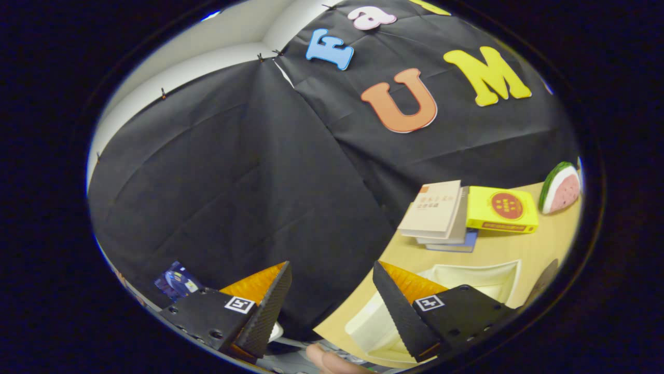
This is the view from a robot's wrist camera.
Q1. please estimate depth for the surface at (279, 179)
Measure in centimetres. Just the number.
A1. 80.9

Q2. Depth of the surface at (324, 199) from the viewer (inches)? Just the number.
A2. 35.8

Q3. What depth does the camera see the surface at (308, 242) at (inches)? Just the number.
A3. 33.5

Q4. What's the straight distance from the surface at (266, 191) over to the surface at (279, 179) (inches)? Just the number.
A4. 3.8

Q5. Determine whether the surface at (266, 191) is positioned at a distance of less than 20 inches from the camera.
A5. Nope

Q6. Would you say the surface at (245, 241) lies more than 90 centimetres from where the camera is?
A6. Nope

